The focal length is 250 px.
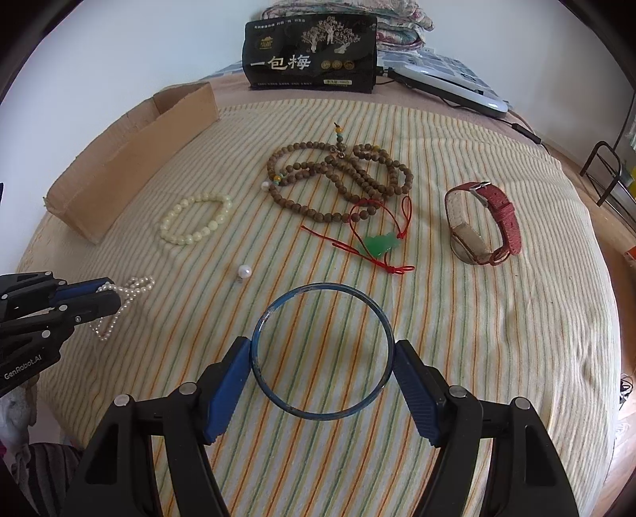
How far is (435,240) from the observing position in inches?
6.35

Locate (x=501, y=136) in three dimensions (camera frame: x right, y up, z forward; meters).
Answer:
(0.276, 0.211, 0.247)

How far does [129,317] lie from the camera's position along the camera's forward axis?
0.467 feet

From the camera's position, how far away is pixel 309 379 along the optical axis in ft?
0.400

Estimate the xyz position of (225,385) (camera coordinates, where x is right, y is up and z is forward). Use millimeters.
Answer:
(-35, -41, 80)

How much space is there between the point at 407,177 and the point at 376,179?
0.026 m

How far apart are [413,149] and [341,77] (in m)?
0.220

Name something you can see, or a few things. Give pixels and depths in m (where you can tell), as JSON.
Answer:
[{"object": "loose pearl", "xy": [245, 273], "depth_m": 0.150}, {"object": "blue bangle", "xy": [322, 290]}, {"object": "red-strapped watch", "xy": [483, 227], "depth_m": 0.165}, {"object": "black package", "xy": [310, 56]}]

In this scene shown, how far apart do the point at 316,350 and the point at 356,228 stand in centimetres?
8.8

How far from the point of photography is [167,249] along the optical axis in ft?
0.553

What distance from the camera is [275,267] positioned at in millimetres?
156

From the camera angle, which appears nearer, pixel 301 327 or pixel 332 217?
pixel 301 327

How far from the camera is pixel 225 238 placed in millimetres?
170

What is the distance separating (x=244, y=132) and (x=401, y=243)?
229mm

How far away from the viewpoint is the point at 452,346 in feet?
0.411

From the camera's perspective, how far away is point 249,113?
0.280 m

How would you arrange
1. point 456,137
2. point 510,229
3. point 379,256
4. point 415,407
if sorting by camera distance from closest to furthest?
point 415,407
point 510,229
point 379,256
point 456,137

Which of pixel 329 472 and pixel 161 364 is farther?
pixel 161 364
